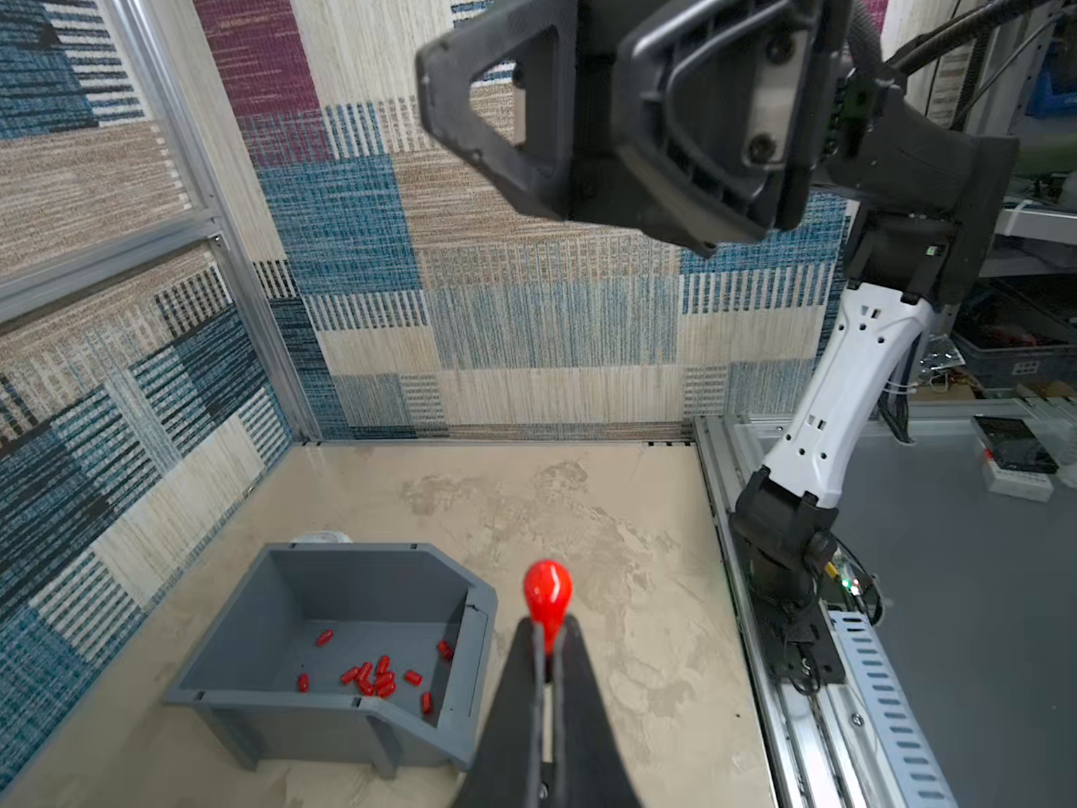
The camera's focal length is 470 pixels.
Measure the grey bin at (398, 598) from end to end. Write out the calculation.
True size ≈ 25.5 cm
Endpoints: (199, 647), (485, 666)
Size in the image = √((485 - 199)² + (666 - 647)²) = 287 px
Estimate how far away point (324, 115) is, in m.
0.632
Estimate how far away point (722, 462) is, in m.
0.702
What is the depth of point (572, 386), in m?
0.794
